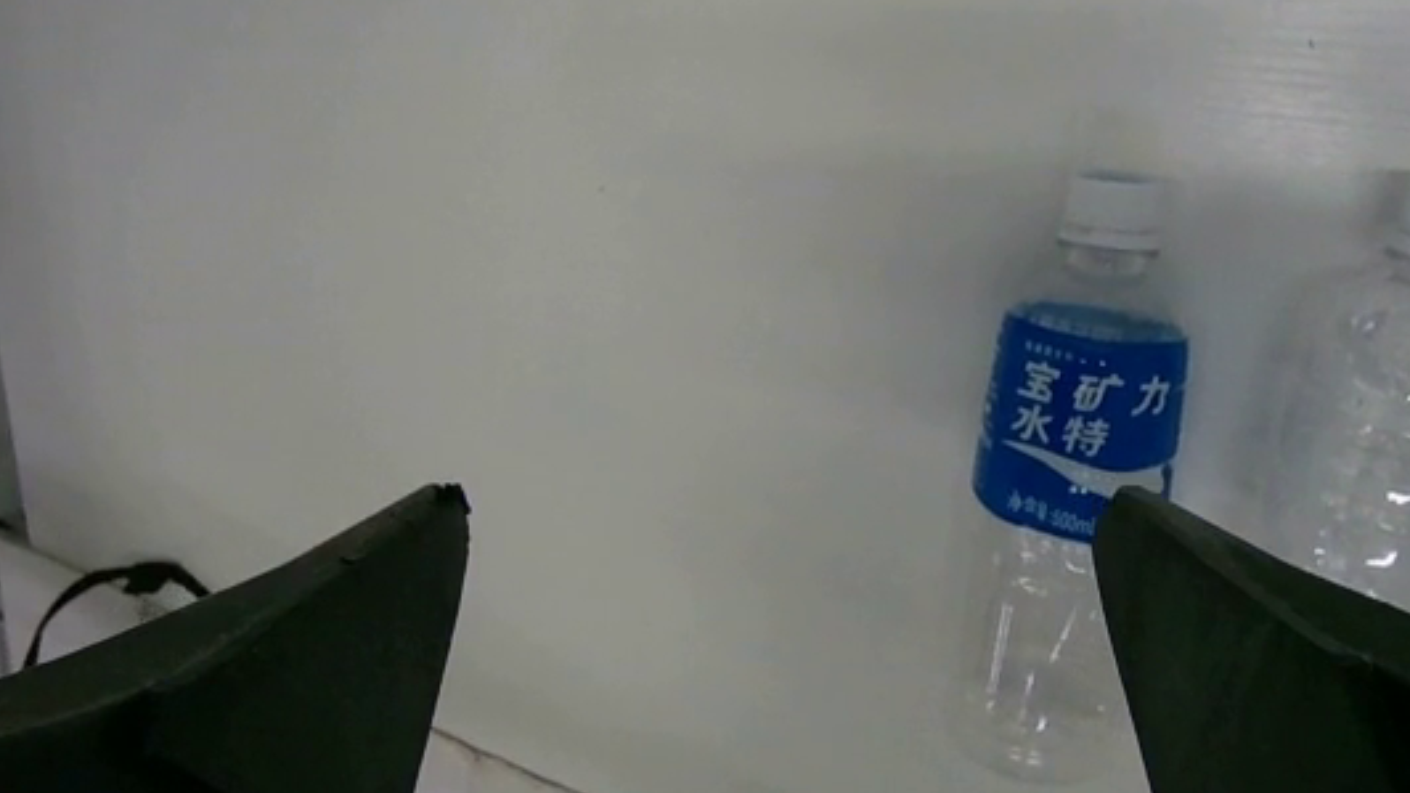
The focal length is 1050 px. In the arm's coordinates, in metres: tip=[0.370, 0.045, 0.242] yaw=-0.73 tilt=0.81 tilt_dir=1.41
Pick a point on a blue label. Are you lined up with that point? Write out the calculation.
Blue label: pixel (1082, 399)
Spot straight below the gripper: (1126, 302)
Error right in the picture: about -0.004 m
Error up in the picture: about -0.027 m
Picture right, in the arm's axes = (cos(yaw), sin(yaw)) = (cos(-0.73), sin(-0.73)) = (0.745, -0.667)
Picture up, in the arm's axes = (-sin(yaw), cos(yaw)) = (0.667, 0.745)
Move = error right * picture right + error up * picture up = -0.004 * (0.745, -0.667) + (-0.027) * (0.667, 0.745) = (-0.021, -0.017) m
Goal = tip + move = (0.370, 0.045) + (-0.021, -0.017) = (0.349, 0.028) m
Length of the move = sqrt((-0.021)^2 + (-0.017)^2) = 0.027 m
Lined up (within 0.02 m)? 0.027 >= 0.02, so no
